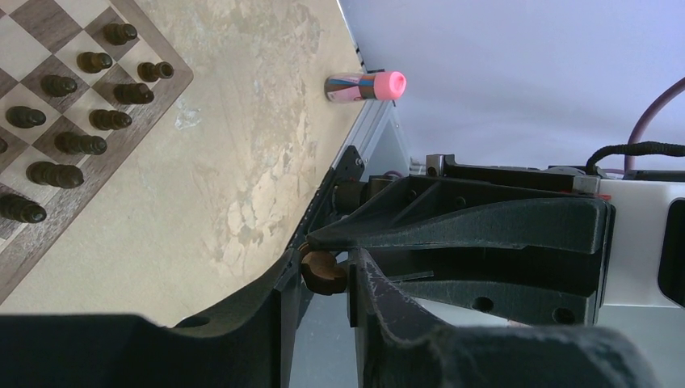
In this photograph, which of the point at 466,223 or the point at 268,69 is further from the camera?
the point at 268,69

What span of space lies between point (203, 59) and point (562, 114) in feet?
2.035

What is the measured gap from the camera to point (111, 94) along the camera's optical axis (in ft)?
0.937

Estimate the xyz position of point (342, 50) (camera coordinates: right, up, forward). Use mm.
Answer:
(-9, 261, 616)

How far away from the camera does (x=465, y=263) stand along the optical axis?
6.66 inches

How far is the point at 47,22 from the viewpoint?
246mm

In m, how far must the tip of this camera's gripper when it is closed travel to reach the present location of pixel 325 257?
0.007

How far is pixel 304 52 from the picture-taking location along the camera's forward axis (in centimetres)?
52.7

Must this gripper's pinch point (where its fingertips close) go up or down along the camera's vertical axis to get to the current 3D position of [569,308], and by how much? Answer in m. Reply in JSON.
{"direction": "down", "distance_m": 0.023}

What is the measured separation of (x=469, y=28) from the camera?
0.588m

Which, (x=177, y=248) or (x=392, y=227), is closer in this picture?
(x=392, y=227)

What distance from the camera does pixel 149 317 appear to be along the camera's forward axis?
1.190 feet

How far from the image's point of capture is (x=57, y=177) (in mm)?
227

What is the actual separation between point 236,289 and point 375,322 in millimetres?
430

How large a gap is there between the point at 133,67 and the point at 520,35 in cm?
56.1

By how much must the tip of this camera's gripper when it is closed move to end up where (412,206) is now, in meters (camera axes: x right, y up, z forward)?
(0.040, 0.020, 0.027)

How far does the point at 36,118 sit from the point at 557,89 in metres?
0.707

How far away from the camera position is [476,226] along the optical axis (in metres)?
0.153

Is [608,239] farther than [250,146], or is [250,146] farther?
[250,146]

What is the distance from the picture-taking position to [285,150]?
51.6cm

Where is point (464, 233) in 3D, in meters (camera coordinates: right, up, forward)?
(0.052, -0.016, 0.154)

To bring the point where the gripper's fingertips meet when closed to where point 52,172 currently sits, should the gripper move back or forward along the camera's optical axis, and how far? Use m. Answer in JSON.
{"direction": "forward", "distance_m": 0.082}

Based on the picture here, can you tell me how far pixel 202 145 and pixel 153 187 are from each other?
0.072 m

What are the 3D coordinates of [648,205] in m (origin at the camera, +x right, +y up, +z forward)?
(0.127, -0.004, 0.145)

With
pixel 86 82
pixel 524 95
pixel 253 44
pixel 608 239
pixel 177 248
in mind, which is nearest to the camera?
pixel 608 239

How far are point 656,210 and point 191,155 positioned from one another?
0.390 m

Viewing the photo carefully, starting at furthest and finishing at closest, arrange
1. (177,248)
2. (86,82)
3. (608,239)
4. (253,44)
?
(253,44) → (177,248) → (86,82) → (608,239)
